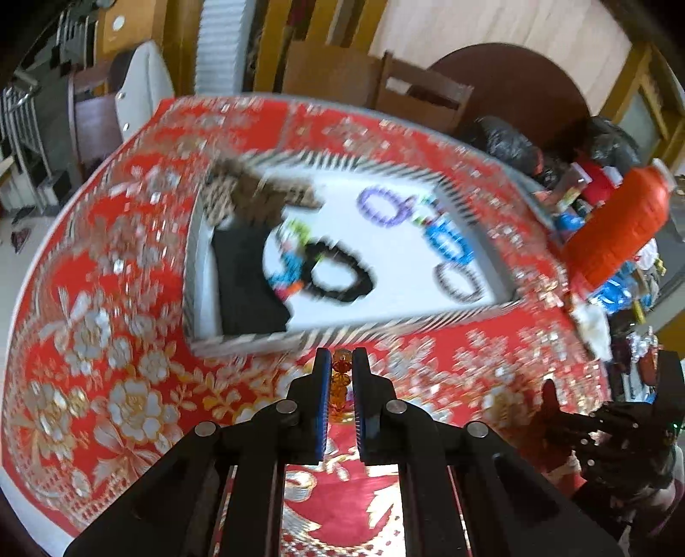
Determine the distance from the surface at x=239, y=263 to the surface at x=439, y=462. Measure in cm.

17.5 centimetres

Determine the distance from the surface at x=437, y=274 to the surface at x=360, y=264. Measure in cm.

9.4 centimetres

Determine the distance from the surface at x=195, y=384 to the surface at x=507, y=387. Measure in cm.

29.0 centimetres

